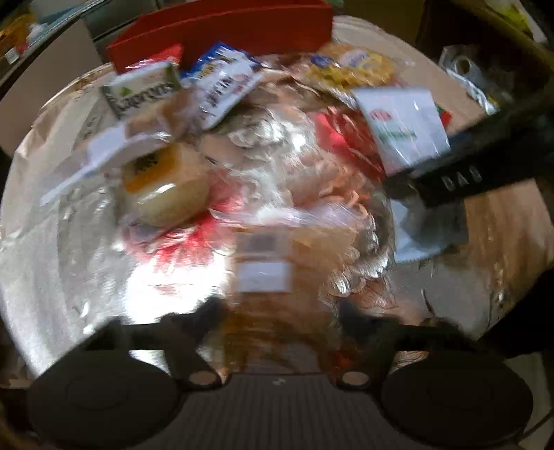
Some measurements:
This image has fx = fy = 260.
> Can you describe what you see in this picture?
Your dark gripper is in front of a blurry orange-brown item, with assorted colourful packets and a red box lying beyond it on a patterned cloth.
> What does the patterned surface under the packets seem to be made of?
It seems to be made of fabric.
> Does the point at (x=428, y=227) sit beyond the 6 centimeters mark from the camera? Reply YES or NO.
YES
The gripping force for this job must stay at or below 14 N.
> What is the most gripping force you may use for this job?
14 N
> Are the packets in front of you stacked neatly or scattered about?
Scattered about
> Checking: how far is the bun located at (x=165, y=193) from my camera right now? No need to be exact. Reply in plain English.
Estimated at 14 centimeters.
